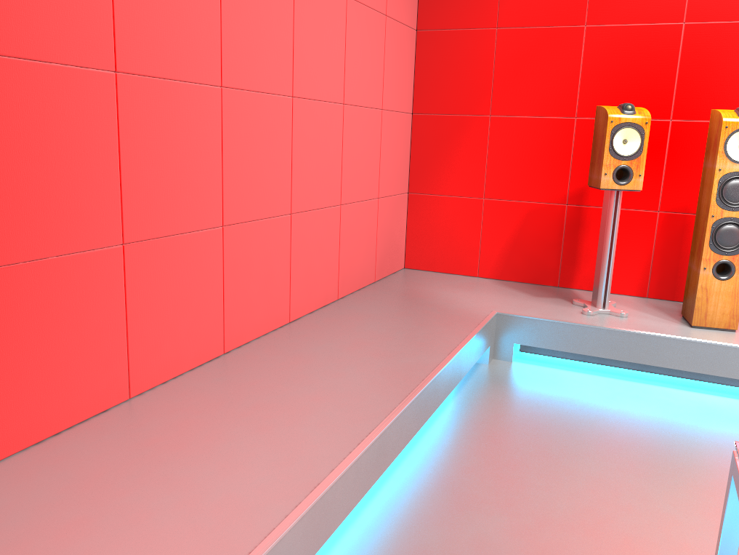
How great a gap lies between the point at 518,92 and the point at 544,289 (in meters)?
1.18

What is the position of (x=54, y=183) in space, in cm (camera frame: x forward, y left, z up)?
(170, 83, 25)

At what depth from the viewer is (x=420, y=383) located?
89.8 inches

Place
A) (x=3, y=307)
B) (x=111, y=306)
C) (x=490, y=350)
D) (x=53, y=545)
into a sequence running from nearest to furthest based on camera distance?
1. (x=53, y=545)
2. (x=3, y=307)
3. (x=111, y=306)
4. (x=490, y=350)

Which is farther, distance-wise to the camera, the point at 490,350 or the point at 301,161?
the point at 490,350

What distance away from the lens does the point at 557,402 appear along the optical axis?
2809 millimetres

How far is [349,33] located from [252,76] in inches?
35.3

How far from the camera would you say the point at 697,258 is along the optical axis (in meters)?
3.14

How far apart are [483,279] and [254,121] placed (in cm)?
203

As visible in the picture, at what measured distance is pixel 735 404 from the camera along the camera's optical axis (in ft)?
9.43

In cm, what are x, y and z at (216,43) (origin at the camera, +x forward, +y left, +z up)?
(224, 53, 81)

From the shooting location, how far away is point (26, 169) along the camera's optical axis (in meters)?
1.62

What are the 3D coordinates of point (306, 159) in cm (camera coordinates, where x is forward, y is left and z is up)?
(292, 29, 53)

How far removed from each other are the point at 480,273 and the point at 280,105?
192cm

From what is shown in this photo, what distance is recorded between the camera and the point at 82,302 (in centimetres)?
183

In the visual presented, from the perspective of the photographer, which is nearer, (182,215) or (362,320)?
(182,215)

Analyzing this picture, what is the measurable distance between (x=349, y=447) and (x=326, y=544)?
0.88 feet

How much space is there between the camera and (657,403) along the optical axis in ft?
9.33

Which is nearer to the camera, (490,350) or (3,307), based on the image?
(3,307)

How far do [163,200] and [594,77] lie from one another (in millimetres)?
2625

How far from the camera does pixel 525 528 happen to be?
188 centimetres

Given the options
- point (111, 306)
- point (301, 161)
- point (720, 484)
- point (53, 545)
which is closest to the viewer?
point (53, 545)

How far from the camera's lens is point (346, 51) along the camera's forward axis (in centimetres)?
315
